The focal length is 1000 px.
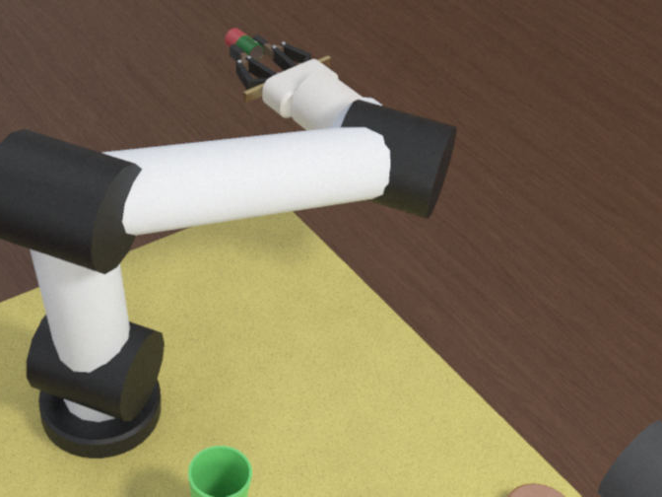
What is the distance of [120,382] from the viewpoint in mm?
1095

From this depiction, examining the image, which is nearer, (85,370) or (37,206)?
(37,206)

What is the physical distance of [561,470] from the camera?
2.01m

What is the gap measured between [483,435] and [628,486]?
48.7cm

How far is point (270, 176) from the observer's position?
1.03 metres

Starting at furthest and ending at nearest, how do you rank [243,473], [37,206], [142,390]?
[142,390] → [243,473] → [37,206]

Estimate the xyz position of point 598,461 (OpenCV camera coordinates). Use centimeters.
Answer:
(53.9, 42.8, 203.9)

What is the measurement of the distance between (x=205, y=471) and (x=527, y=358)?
4.188 feet

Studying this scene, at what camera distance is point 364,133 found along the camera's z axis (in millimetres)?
1113

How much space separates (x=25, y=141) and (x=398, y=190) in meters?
0.41

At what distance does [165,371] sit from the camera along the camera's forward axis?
1279 mm

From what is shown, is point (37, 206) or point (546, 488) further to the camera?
point (546, 488)

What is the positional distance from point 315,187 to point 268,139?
7.2 centimetres

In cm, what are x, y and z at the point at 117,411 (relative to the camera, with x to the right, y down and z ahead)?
(-23.7, 18.1, 111.1)

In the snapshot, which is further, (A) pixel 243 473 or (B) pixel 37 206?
(A) pixel 243 473

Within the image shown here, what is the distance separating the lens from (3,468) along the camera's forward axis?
115.1 centimetres

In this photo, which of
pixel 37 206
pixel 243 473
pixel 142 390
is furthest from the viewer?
pixel 142 390

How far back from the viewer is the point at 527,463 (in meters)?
1.23

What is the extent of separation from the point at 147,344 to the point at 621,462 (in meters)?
0.56

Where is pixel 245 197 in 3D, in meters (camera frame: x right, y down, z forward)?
(-0.087, -0.052, 1.023)

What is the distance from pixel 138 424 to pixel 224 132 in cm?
163.0

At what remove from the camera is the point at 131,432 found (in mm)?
1165

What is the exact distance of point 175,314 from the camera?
53.26 inches
